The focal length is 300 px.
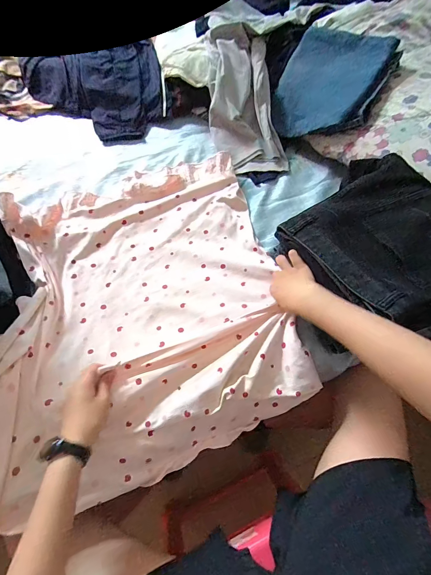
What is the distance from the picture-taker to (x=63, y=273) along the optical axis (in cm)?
56.0

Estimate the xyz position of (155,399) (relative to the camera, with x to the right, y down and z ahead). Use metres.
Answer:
(-0.092, 0.173, 0.467)

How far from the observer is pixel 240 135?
713 mm

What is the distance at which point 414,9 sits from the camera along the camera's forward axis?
0.657 m

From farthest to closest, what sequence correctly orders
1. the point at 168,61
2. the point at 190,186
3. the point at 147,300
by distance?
1. the point at 168,61
2. the point at 190,186
3. the point at 147,300

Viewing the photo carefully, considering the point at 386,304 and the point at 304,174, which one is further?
the point at 304,174

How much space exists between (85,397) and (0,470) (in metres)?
0.129

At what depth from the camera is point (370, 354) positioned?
34.1cm

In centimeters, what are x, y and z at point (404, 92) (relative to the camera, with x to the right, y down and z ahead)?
(36.4, -37.4, 58.2)

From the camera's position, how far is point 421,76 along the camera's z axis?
59.1cm

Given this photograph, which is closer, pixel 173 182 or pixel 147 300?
pixel 147 300

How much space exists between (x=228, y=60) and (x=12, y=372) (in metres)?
0.780

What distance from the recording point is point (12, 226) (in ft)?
1.833

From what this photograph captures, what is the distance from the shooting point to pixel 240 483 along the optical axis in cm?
72.5

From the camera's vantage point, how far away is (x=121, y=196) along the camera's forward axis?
2.104ft

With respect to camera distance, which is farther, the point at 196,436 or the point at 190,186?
the point at 190,186

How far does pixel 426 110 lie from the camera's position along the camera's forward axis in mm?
549

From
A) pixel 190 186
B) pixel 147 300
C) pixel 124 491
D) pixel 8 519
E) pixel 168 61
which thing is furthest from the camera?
pixel 168 61

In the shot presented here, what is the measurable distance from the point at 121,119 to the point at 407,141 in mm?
626

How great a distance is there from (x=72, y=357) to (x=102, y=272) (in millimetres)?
165

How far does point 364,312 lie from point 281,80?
621mm

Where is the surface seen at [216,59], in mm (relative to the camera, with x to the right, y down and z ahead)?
(3, -539, 715)

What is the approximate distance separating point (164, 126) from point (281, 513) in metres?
0.841
